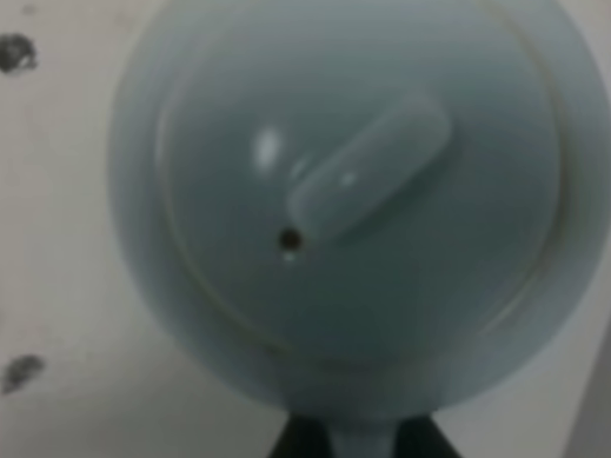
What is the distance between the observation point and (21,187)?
0.618 ft

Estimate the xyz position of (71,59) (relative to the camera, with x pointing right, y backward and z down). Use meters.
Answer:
(-0.059, -0.186, -0.043)

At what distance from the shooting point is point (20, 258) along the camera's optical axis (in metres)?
0.193

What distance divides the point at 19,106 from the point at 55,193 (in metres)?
0.024

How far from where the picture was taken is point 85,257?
20.1cm

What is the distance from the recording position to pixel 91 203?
0.649 ft

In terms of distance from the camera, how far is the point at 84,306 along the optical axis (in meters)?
0.204

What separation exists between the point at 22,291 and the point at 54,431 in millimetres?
44

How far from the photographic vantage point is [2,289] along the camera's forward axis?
0.192 m

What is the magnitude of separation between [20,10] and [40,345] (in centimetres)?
8.8

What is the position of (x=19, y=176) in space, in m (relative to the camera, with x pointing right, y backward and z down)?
(-0.073, -0.187, -0.013)

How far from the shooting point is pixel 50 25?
181 mm

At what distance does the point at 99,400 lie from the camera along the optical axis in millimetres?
213

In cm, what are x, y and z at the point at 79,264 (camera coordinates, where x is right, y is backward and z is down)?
(-6.2, -20.0, 1.0)

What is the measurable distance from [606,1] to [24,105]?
21.9 cm

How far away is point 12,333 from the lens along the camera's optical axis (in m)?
0.196
